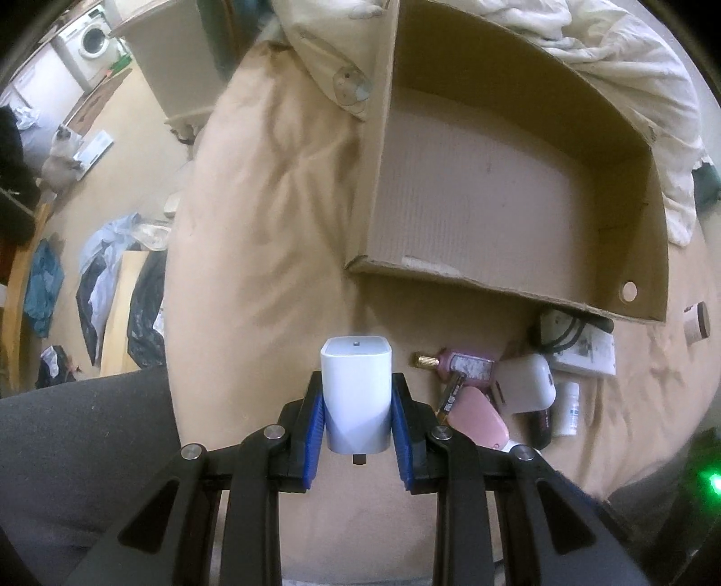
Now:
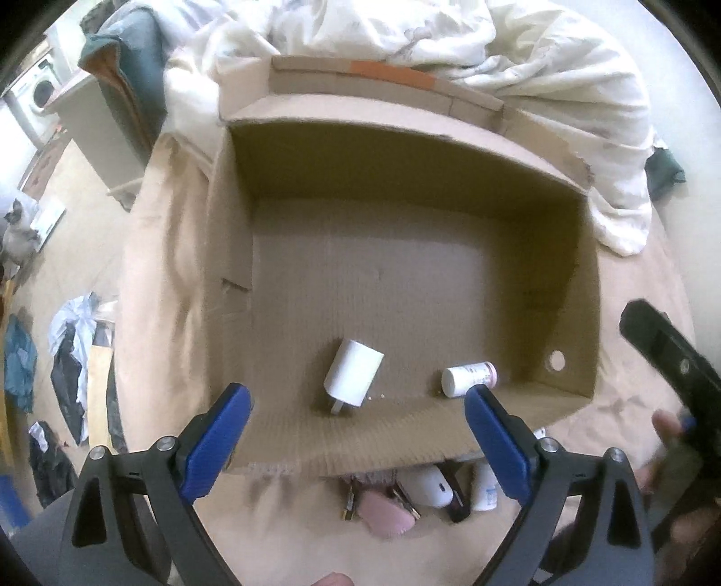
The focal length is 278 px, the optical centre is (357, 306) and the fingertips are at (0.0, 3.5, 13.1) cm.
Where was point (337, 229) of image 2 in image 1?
[453, 122]
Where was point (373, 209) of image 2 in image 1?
[482, 117]
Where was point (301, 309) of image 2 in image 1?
[419, 174]
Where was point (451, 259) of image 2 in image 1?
[545, 176]
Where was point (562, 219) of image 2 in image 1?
[632, 167]
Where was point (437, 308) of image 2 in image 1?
[534, 211]
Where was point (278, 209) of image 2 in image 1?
[403, 93]
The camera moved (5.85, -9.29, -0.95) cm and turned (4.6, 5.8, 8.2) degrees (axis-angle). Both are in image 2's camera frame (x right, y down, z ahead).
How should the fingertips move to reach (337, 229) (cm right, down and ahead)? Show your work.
In image 1: (453, 122)
Lens distortion: too large to triangulate
Estimated depth ≈ 22.7 cm
Right of the camera = (x - centre x) × depth / focal length = (337 - 357) × 22.7 / 278 = -1.6 cm
Down from the camera = (y - centre y) × depth / focal length = (229 - 306) × 22.7 / 278 = -6.3 cm
From the fingertips = (right, down, depth) - fingertips = (-1.6, -6.3, 22.7) - (0.0, 3.5, 13.1) = (-1.6, -9.8, 9.6) cm
Between the fingers? no
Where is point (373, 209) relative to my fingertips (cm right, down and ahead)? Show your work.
In image 1: (482, 117)
Lens distortion: too large to triangulate
Estimated depth ≈ 23.3 cm
Right of the camera ≈ 1.4 cm
Down from the camera ≈ -8.5 cm
From the fingertips = (right, down, depth) - fingertips = (1.4, -8.5, 23.3) - (0.0, 3.5, 13.1) = (1.4, -12.0, 10.2) cm
Between the fingers? no
